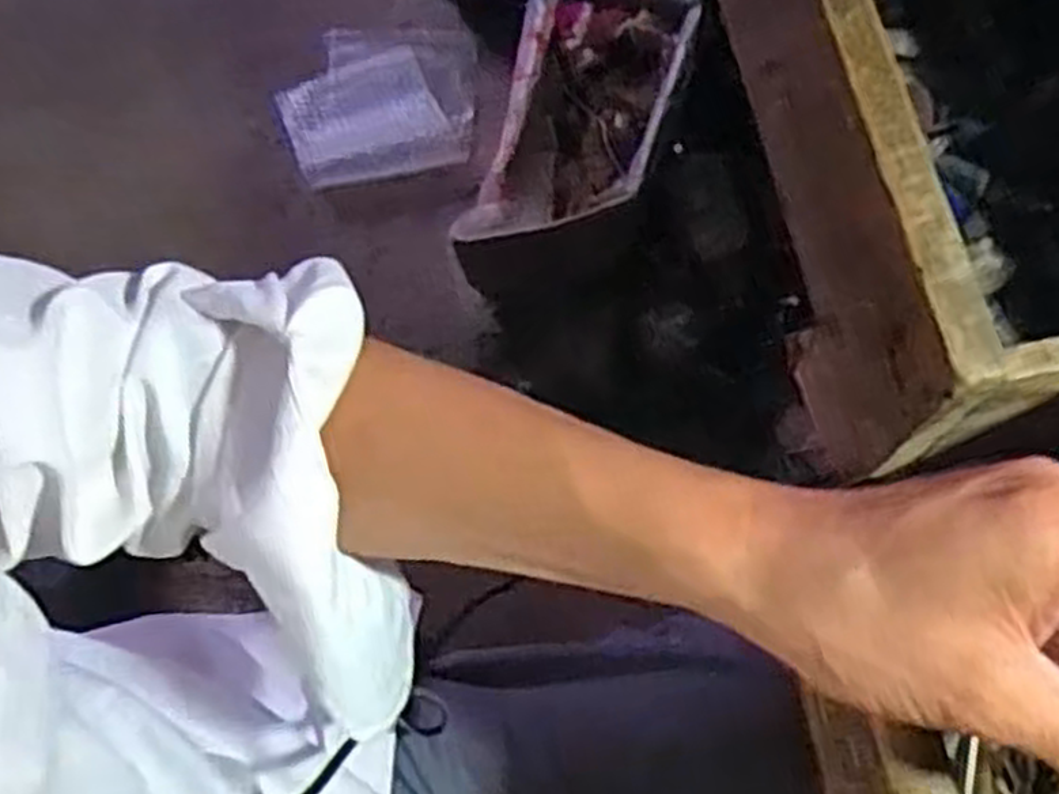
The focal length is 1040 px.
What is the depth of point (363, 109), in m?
1.22
